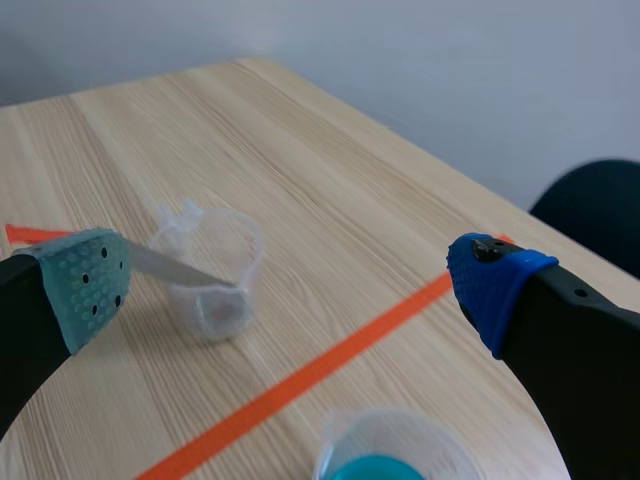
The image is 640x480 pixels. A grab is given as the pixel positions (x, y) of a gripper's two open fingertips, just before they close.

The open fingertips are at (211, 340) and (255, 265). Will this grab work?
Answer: No

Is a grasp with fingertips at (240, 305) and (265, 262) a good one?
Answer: No

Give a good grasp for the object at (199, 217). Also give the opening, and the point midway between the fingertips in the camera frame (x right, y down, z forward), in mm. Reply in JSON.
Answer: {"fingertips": [[162, 319], [213, 248]], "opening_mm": 78, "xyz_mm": [-110, 35, 316]}

